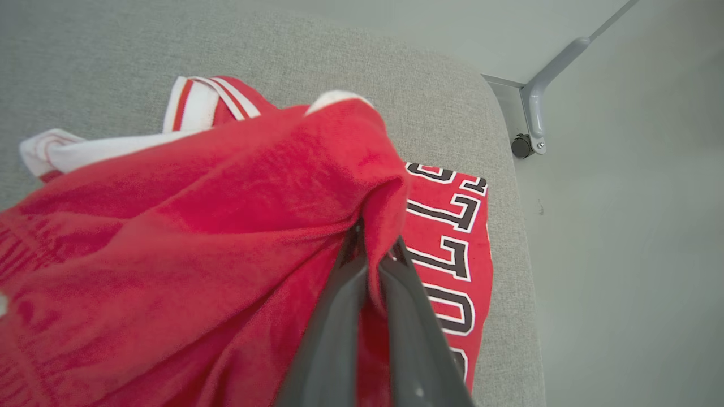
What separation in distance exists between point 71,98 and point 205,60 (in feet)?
0.282

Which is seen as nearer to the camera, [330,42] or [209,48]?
[209,48]

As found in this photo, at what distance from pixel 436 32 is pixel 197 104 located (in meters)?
0.598

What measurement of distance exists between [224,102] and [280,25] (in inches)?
4.91

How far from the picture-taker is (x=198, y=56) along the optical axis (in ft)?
0.659

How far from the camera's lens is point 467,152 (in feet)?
0.810

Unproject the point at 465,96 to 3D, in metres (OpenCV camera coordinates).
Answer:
(0.104, -0.105, 0.278)

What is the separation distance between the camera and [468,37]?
1.984ft

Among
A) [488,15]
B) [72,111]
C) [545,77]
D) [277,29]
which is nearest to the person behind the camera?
[72,111]

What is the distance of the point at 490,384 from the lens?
184mm

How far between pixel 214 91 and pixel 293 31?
117 mm

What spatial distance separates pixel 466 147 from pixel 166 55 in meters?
0.246

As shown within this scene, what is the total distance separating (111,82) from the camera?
0.576ft

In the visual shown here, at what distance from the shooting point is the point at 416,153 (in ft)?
0.751

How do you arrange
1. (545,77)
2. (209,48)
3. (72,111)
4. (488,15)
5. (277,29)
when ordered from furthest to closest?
(545,77) > (488,15) > (277,29) > (209,48) > (72,111)

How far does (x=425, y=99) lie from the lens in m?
0.257

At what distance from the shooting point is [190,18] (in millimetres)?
213

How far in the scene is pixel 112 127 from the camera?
16.6cm

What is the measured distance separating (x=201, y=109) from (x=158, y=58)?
8.2cm

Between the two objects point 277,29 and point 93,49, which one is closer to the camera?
point 93,49

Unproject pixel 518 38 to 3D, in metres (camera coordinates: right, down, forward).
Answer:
(0.350, -0.365, 0.607)

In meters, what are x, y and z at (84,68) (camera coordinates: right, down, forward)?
(-0.183, -0.089, 0.174)

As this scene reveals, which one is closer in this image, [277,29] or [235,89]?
[235,89]
